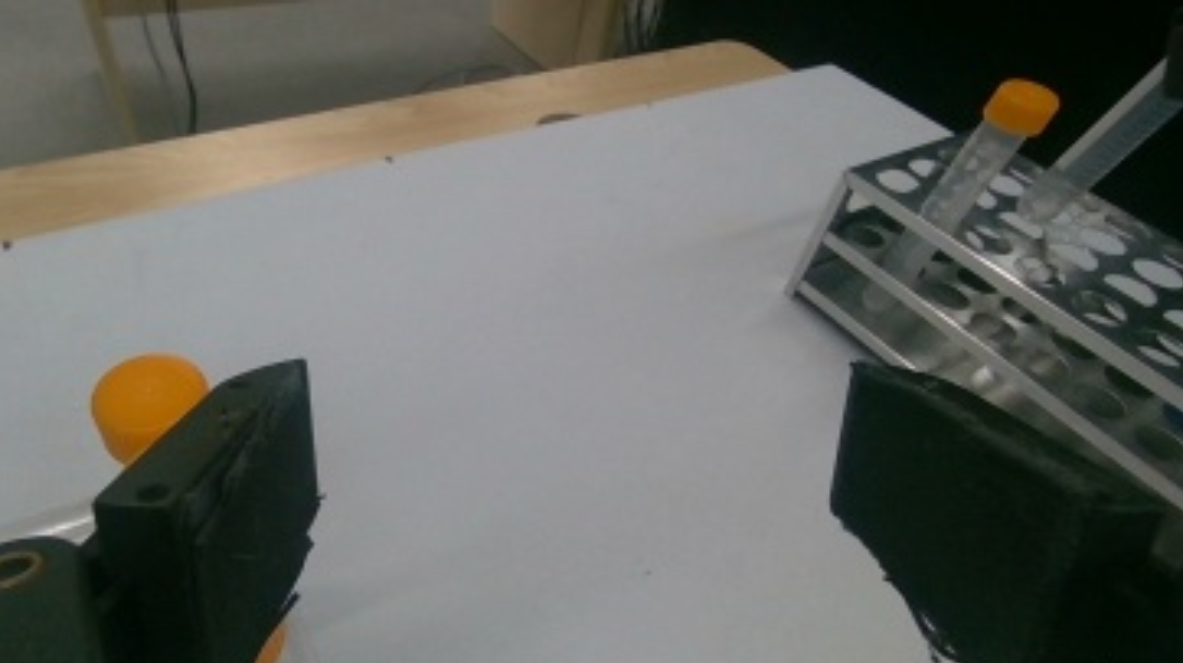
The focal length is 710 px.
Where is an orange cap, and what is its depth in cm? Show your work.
Location: (1021, 109)
Edge pixels: (993, 92), (1049, 120)
Size in the image = sqrt((1049 - 993)^2 + (120 - 92)^2) = 63 px
True size: about 2.1 cm
Distance = focal length * true size / size in the image = 710 * 2.1 / 63 = 23.7 cm
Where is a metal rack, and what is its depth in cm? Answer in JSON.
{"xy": [1044, 315], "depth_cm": 26.5}
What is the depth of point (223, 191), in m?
0.411
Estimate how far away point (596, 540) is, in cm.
25.8
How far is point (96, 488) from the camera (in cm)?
25.1
